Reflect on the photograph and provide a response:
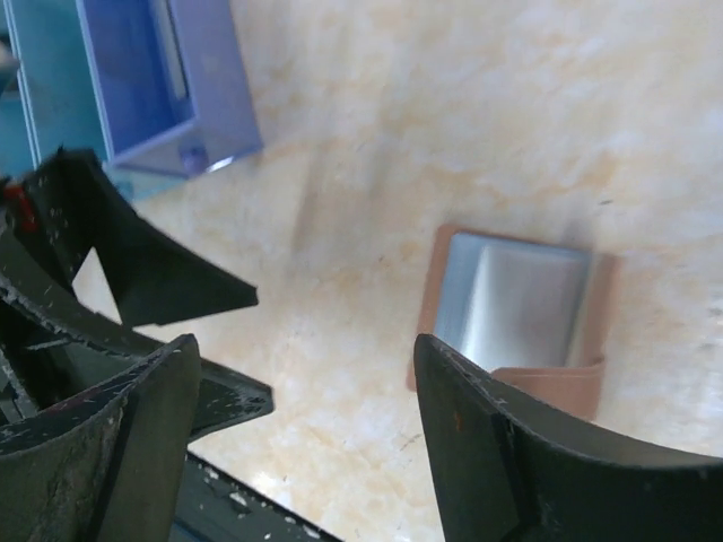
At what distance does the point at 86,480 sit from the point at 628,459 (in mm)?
76

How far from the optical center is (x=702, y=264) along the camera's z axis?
0.254m

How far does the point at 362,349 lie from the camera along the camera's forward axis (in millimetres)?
326

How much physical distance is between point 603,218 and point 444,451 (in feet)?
0.651

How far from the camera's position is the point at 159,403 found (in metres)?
0.105

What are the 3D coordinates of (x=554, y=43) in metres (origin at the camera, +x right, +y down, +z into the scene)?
(0.104, -0.123, 0.273)

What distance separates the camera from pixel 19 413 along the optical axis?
0.502 ft

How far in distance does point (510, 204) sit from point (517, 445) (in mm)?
226

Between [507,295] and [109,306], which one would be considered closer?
[507,295]

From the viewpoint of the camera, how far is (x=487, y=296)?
294 mm

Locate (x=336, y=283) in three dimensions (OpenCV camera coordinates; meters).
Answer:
(-0.018, 0.009, 0.331)

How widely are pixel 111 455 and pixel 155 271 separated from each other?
187mm

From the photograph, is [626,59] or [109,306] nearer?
[626,59]

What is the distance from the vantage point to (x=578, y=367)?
27.7cm

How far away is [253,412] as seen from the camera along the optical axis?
0.195 meters

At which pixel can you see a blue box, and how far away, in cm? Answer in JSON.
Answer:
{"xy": [147, 79], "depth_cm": 34.4}

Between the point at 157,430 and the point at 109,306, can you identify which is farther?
the point at 109,306

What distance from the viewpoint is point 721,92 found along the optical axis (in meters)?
0.248
